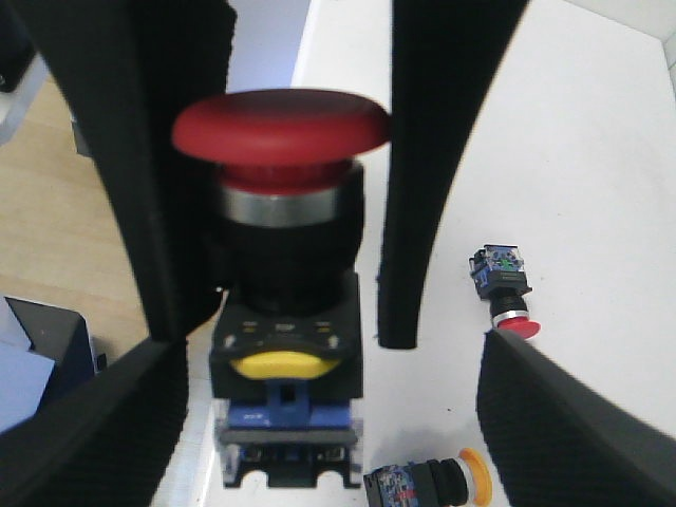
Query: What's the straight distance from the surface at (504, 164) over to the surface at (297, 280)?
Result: About 45.4 cm, straight-line.
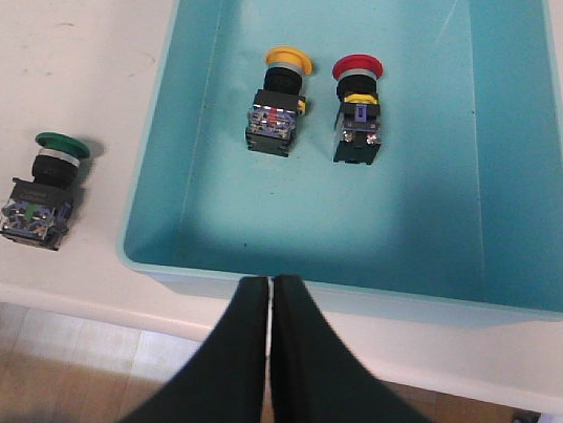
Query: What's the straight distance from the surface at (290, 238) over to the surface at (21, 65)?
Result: About 25.6 cm, straight-line.
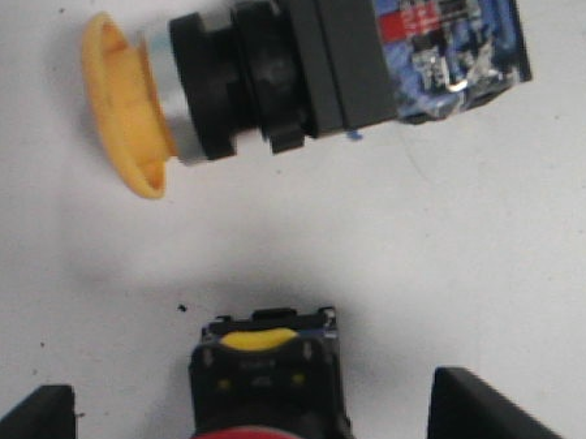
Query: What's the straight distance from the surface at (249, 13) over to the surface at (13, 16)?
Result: About 6.1 cm, straight-line.
